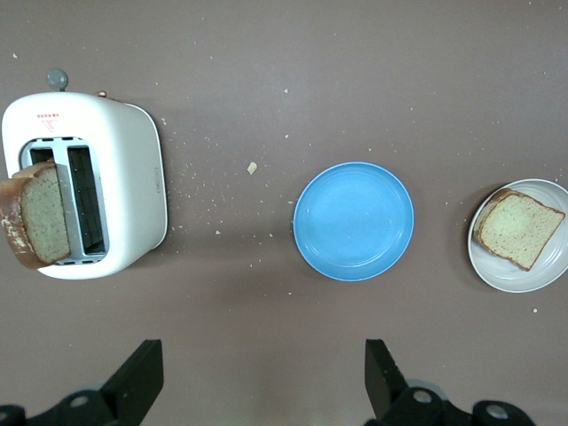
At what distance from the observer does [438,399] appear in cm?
10.4

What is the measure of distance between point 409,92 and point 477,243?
0.281 metres

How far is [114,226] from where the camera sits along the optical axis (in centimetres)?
41.0

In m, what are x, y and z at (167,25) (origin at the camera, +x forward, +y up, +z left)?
(0.518, 0.291, 0.182)

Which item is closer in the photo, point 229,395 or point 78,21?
point 78,21

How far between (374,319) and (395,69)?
1.397ft

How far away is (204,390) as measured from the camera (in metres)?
0.632

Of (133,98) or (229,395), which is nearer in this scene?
(133,98)

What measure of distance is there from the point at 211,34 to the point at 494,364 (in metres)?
0.767

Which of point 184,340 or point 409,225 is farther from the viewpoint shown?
point 184,340

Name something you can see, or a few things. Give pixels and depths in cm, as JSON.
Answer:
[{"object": "toaster", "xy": [124, 195], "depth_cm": 41.4}]

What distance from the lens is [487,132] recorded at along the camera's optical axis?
568mm

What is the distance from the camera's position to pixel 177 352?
616 mm

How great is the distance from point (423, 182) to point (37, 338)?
28.48 inches

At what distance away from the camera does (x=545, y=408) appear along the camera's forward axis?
667 mm

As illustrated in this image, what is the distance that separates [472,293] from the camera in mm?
619

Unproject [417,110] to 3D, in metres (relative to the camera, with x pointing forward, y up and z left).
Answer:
(0.557, 0.173, -0.213)

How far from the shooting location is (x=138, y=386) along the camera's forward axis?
0.126 m
